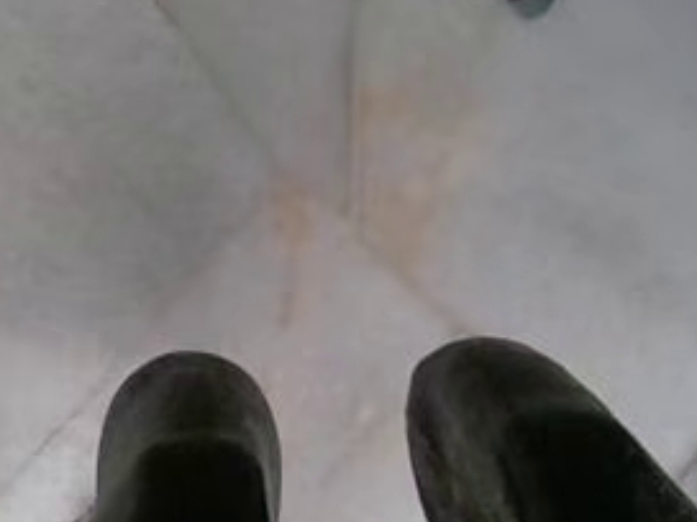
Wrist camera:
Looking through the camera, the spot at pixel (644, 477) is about 7.3cm away.
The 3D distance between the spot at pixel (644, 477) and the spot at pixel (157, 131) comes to 59.9cm.
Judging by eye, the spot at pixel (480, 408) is 8.4cm from the camera.
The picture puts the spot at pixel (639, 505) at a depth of 6.9cm.
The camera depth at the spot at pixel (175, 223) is 64.1cm.
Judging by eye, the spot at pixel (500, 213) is 67.9cm from the camera.
